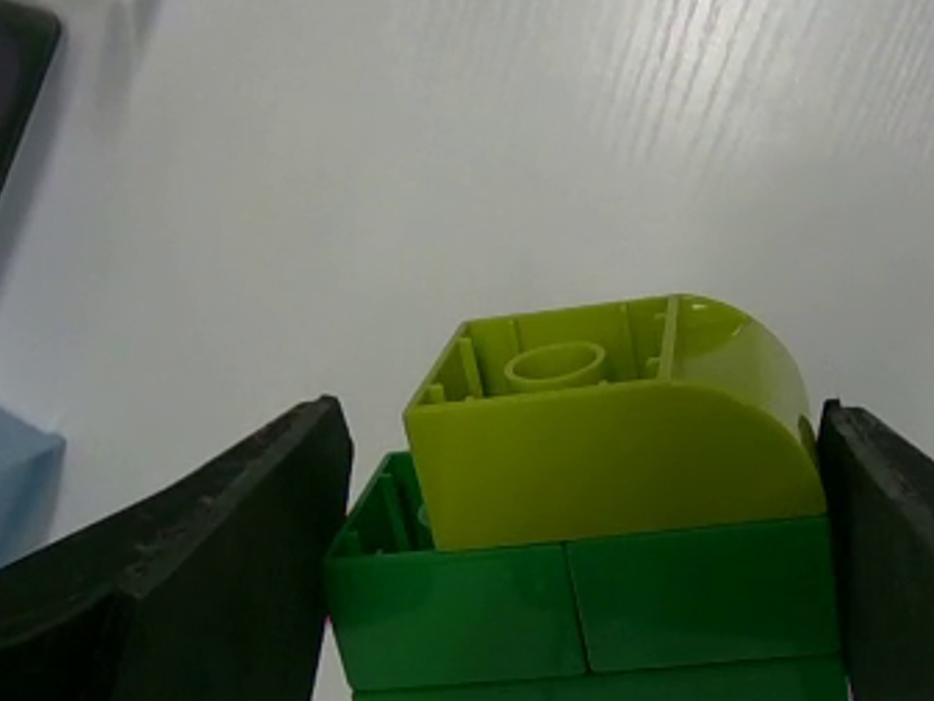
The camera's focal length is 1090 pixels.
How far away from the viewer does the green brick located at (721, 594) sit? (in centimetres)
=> Roughly 12.6 cm.
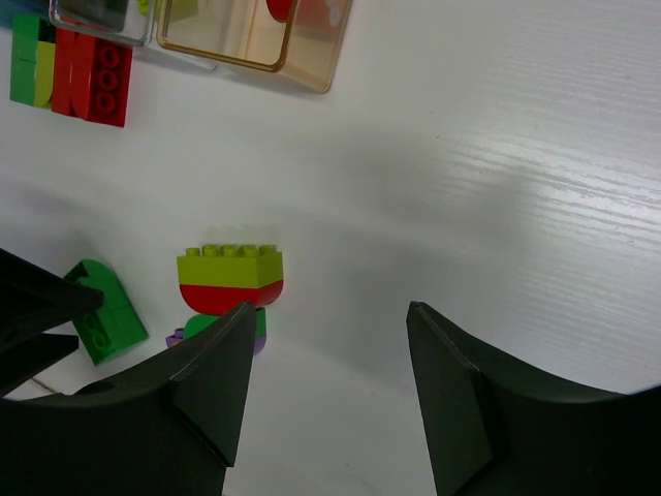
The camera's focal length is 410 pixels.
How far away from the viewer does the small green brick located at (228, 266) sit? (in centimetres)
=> Roughly 25.5 cm.
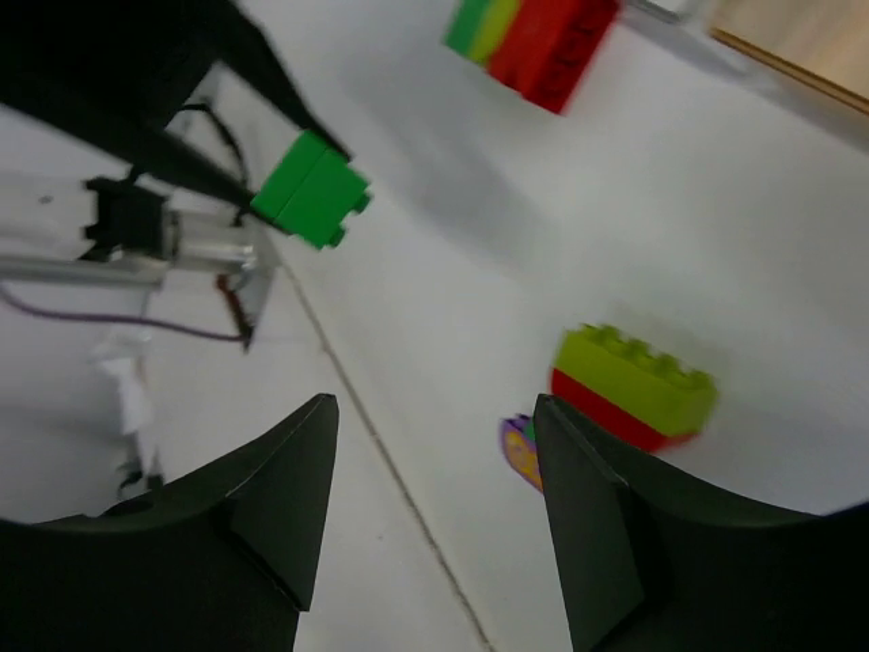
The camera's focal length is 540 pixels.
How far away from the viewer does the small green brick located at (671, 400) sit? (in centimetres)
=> Roughly 21.0 cm.
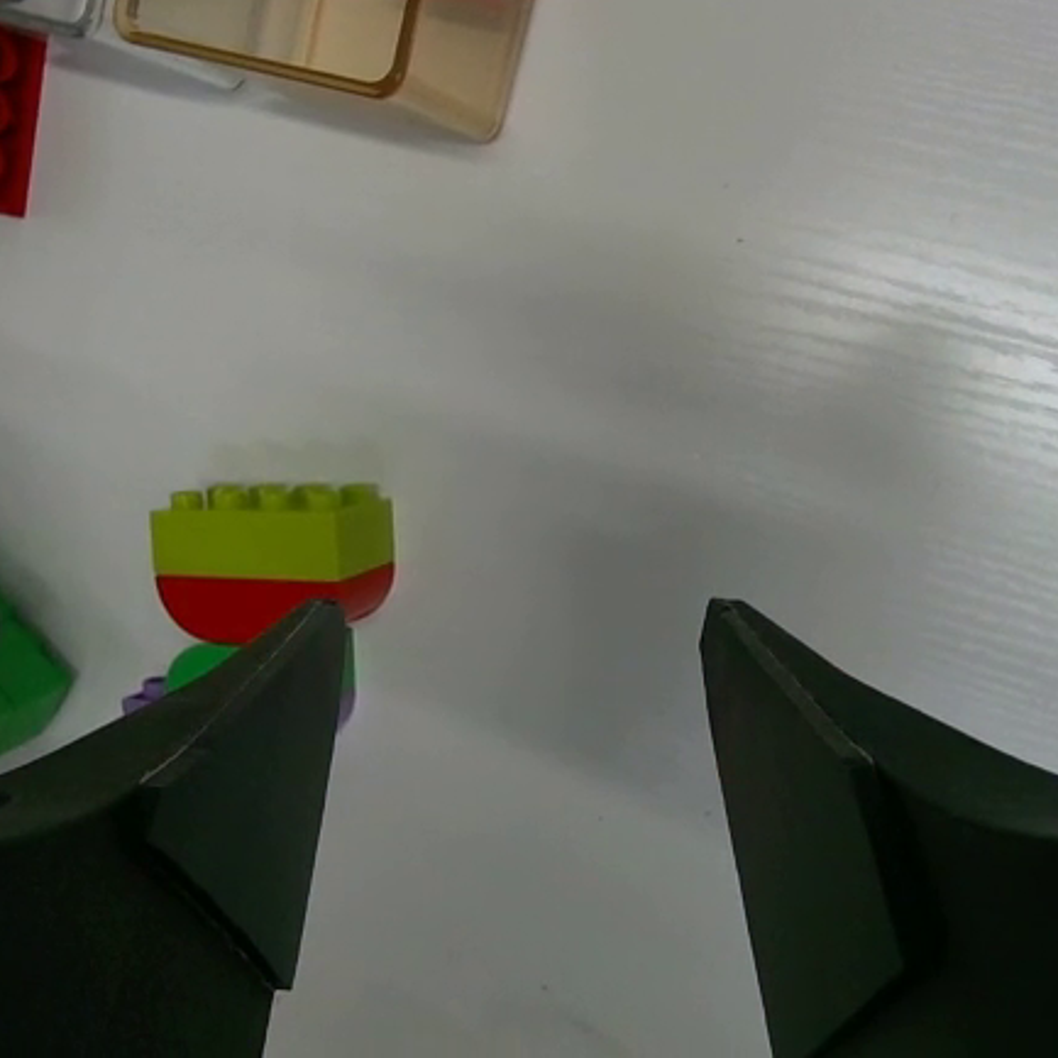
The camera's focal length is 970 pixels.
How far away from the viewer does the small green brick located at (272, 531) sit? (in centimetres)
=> Roughly 26.5 cm.
